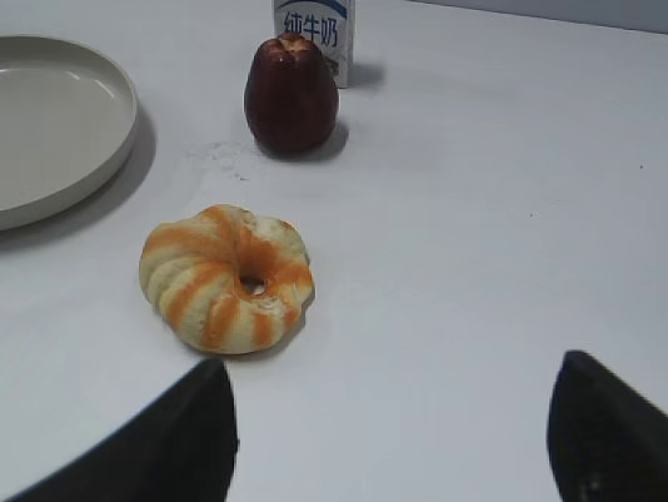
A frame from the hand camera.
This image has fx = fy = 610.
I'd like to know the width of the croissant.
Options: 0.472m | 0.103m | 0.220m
0.103m
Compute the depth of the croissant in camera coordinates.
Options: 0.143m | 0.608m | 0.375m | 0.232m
0.375m
